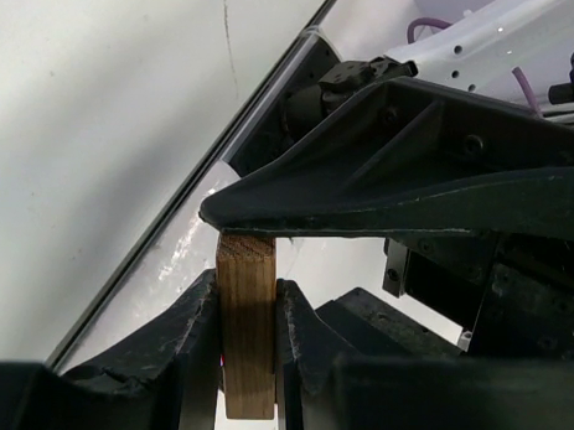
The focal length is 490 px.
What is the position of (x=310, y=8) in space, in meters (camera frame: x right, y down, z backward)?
(0.026, -0.236, -0.562)

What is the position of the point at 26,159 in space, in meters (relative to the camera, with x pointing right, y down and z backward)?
(-0.192, -0.041, -0.353)

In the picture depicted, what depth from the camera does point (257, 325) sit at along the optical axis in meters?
0.129

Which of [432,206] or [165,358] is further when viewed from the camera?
[432,206]

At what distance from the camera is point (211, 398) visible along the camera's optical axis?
11.5 centimetres

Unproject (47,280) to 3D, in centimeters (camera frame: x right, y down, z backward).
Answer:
(-18.2, 5.0, -36.0)

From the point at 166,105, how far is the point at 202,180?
2.89 inches

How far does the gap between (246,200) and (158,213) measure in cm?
31.2

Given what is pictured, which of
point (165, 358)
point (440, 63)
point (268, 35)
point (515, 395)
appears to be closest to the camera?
point (515, 395)

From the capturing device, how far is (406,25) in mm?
671

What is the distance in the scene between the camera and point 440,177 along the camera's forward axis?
137mm

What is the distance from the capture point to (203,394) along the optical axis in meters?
0.103

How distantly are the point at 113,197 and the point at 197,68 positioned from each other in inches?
5.84

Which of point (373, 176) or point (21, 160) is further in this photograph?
point (21, 160)

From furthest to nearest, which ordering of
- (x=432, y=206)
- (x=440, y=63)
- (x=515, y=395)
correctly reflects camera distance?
(x=440, y=63), (x=432, y=206), (x=515, y=395)

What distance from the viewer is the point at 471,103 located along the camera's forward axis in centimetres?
14.1

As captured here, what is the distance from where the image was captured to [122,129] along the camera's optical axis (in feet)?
1.327

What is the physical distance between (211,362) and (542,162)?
0.329 feet

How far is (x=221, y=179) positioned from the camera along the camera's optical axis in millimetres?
462

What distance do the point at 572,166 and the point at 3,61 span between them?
14.38 inches

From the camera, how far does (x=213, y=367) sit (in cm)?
12.0

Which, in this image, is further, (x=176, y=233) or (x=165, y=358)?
(x=176, y=233)
